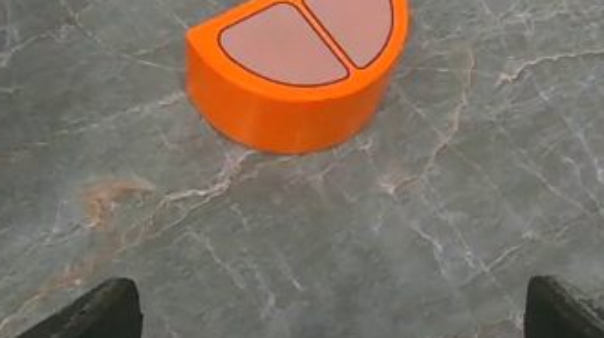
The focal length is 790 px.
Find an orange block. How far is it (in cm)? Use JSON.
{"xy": [295, 55], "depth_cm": 21.0}
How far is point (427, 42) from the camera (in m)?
0.258
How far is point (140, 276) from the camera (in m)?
0.211
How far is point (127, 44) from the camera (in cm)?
24.0
